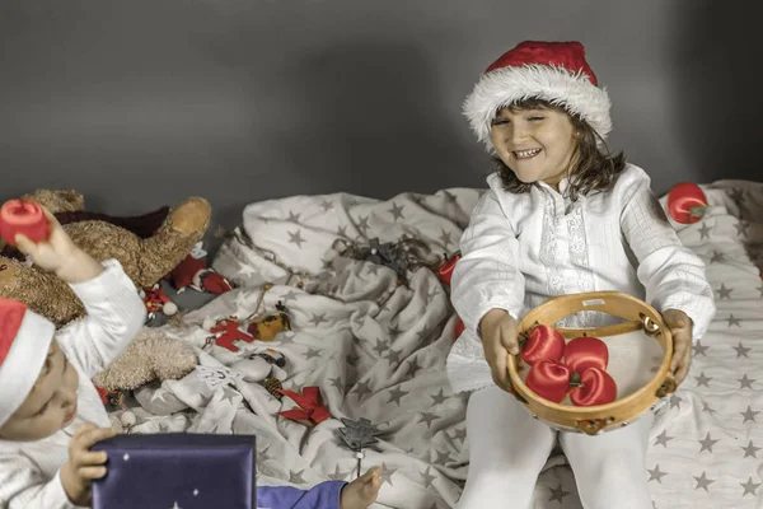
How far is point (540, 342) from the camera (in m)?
1.390
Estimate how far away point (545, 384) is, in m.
1.344
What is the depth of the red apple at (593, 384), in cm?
133.3
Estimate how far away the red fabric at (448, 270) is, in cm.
202.3
